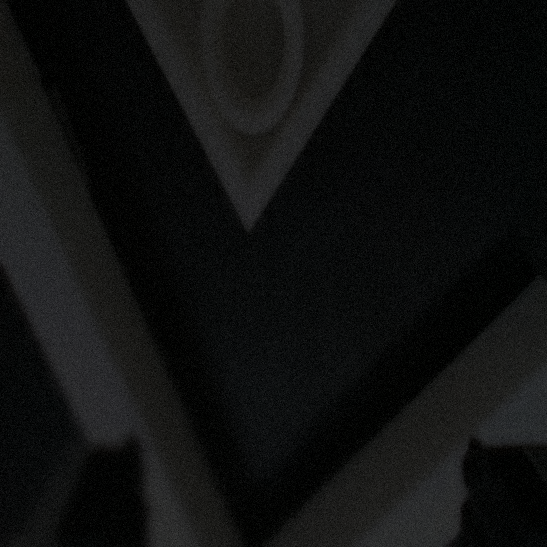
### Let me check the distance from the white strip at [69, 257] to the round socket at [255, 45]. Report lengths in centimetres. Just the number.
8.1

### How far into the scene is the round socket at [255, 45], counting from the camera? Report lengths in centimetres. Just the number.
14.8

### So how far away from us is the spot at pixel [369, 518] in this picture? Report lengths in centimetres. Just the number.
15.2

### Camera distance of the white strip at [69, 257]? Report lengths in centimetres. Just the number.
13.8

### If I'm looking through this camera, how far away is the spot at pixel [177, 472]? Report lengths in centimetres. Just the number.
15.5

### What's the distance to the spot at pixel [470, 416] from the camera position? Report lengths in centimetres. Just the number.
14.7

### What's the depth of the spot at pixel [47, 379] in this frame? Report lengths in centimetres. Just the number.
17.1

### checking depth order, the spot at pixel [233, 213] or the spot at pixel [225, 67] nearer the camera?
spot at pixel [225, 67]

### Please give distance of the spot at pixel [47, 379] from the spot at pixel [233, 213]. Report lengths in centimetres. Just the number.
9.3

